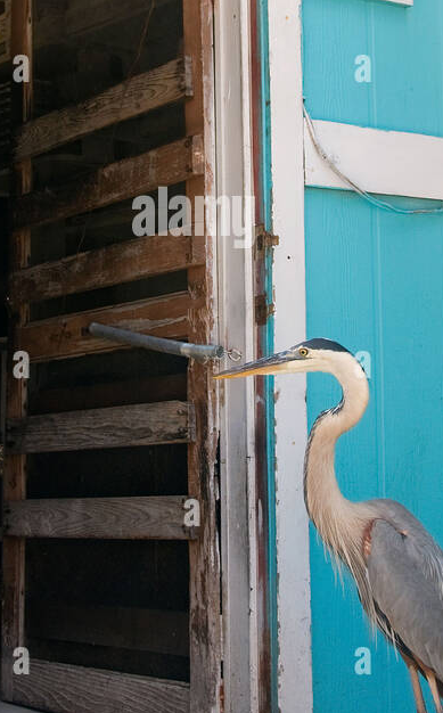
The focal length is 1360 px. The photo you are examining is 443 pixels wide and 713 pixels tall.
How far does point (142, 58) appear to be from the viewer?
4516mm

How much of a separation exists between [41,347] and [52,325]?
0.35ft

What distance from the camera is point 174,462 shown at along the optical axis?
4.27 m

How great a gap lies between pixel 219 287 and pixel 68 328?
0.80 m

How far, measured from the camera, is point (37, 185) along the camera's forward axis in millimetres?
4923

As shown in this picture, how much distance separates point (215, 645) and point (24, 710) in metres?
1.11

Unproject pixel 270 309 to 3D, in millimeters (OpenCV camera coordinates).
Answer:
(140, -137, 3909)

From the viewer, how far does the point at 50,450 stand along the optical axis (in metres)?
4.73

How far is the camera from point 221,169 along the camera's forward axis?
4118 millimetres

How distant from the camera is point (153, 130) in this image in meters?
4.42

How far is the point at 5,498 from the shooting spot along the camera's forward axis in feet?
16.2

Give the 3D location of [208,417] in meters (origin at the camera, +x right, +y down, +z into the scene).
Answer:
(-0.04, 0.18, 4.07)

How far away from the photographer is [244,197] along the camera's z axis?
4.02 metres

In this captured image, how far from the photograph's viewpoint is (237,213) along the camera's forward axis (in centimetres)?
404

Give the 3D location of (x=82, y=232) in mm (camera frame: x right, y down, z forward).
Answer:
(-488, -434, 4751)

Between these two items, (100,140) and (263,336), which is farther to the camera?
(100,140)

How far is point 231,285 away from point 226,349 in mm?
193

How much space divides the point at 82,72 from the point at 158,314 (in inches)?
41.2

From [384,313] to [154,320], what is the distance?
72 cm
